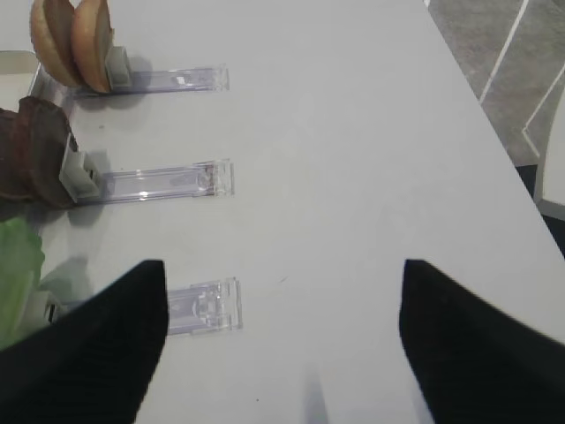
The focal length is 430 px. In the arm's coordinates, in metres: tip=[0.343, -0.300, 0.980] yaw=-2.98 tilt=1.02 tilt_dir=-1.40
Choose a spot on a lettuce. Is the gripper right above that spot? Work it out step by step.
Lettuce: at (17, 274)
Going straight down, the gripper lands at: (286, 422)
Offset right in the picture ≈ -0.171 m
Offset up in the picture ≈ 0.076 m
Picture right, in the arm's axes = (cos(yaw), sin(yaw)) = (cos(-2.98), sin(-2.98)) = (-0.987, -0.161)
Picture up, in the arm's axes = (-sin(yaw), cos(yaw)) = (0.161, -0.987)
Move = offset right × picture right + offset up × picture up = -0.171 × (-0.987, -0.161) + 0.076 × (0.161, -0.987) = (0.181, -0.047) m
Target = tip + move = (0.343, -0.300) + (0.181, -0.047) = (0.524, -0.347) m
Distance to move = √(0.181² + (-0.047)²) = 0.187 m
Lined up (within 0.02 m)? 0.187 ≥ 0.02, so no
